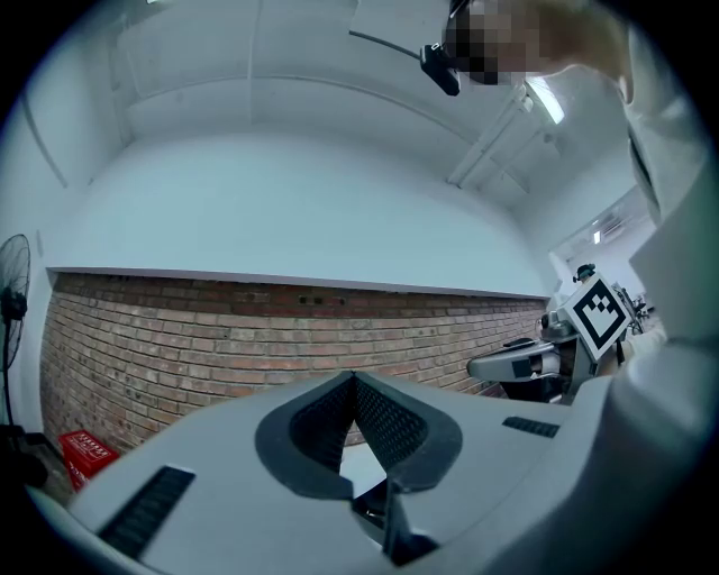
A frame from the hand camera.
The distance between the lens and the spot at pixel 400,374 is 80.9 cm.
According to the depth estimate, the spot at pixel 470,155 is 142.0 cm from the camera.
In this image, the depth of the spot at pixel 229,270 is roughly 61.7 cm.
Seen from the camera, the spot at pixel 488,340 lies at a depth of 110.5 cm.
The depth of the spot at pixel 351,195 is 102.6 cm.
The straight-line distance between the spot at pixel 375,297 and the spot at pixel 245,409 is 90.3 cm.
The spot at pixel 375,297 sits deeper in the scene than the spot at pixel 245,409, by 89.1 cm.
